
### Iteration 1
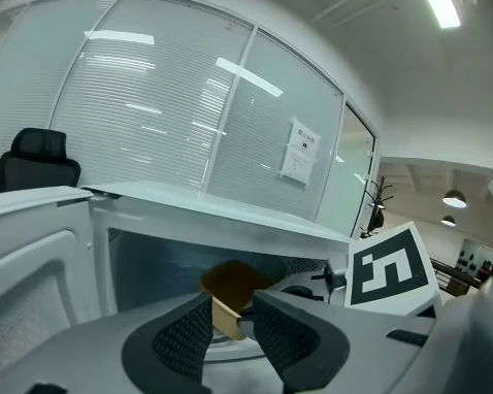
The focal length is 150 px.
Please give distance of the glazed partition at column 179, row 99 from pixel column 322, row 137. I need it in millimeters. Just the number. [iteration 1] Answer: 1181
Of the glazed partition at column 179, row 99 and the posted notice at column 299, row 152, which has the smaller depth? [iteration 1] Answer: glazed partition

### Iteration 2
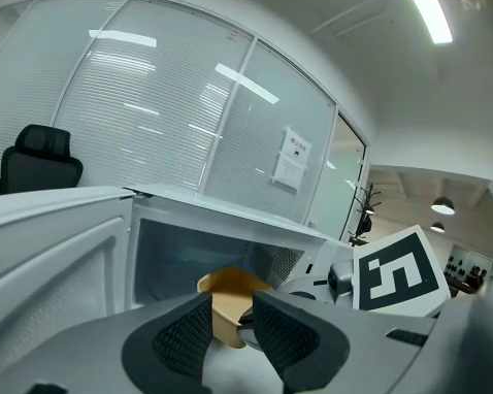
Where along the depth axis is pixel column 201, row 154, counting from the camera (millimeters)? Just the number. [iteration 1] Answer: 910
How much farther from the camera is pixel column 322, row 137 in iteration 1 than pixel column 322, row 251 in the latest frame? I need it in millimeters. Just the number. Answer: 1048
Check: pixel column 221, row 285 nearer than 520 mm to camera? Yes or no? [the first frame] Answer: yes
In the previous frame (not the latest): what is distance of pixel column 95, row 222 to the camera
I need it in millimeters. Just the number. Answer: 95
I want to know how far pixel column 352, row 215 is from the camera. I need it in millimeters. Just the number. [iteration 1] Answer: 1800
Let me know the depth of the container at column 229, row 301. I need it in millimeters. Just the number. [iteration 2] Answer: 238
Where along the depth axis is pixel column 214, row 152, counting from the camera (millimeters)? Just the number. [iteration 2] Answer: 1003
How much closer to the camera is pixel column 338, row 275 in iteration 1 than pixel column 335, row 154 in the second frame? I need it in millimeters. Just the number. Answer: 1558
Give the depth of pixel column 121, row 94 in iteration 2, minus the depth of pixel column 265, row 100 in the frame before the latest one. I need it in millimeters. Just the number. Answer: -365
